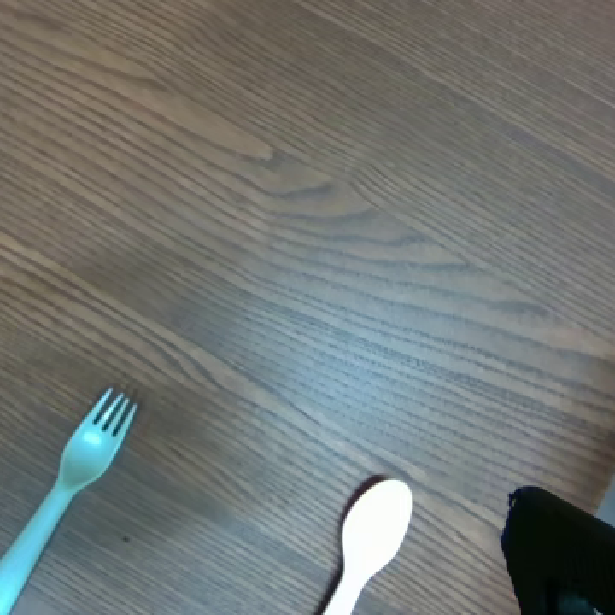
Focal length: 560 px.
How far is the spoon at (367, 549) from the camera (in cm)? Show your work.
Physical size ≈ 2.8 cm
Edge pixels: (343, 541), (391, 557)
Apparent size = √((391 - 343)² + (557 - 541)²) = 51 px
Depth = focal length × physical size / apparent size = 560 × 2.8 / 51 = 30.7 cm
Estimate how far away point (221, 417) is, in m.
0.309
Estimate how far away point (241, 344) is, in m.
0.314
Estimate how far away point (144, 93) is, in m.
0.325
